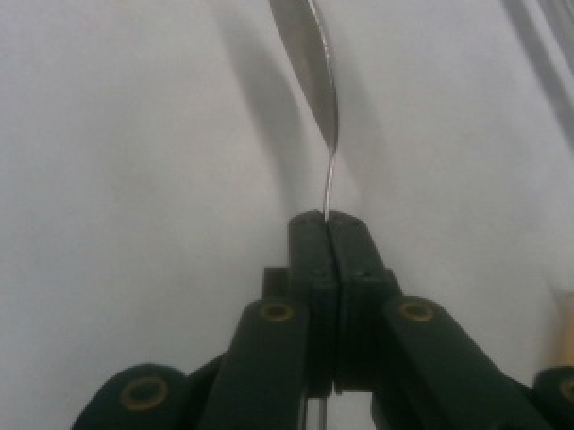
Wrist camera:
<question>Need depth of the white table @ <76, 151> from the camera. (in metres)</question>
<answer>About 0.120 m</answer>
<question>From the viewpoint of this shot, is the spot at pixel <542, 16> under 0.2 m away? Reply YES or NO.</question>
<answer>YES</answer>
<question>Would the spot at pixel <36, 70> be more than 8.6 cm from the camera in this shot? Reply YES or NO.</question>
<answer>YES</answer>
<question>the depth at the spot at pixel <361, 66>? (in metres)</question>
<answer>About 0.133 m</answer>
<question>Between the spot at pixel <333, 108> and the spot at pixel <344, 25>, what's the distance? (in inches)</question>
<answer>About 1.3 in</answer>
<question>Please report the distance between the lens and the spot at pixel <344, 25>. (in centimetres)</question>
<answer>About 13.5 cm</answer>
